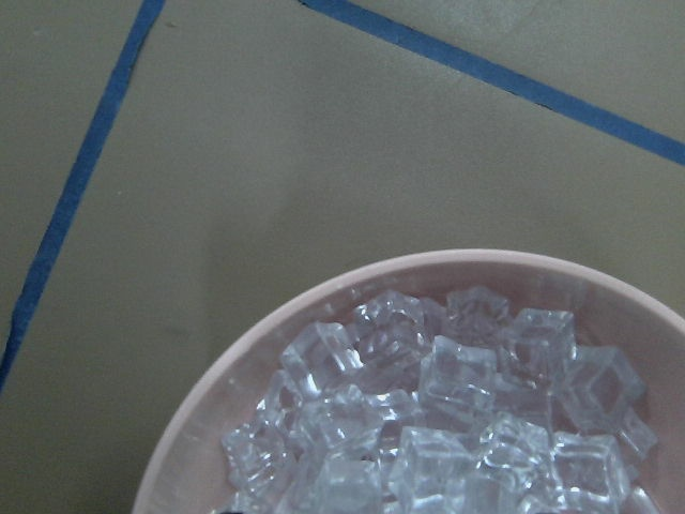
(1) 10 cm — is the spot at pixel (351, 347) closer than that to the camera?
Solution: No
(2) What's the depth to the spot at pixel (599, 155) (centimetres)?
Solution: ~24.0 cm
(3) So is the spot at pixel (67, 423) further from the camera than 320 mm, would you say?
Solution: No
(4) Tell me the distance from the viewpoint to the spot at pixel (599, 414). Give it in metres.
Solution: ~0.185 m
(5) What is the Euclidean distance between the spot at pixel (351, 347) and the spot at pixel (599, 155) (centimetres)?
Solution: ~15.5 cm
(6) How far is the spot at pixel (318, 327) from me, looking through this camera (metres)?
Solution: ~0.189 m
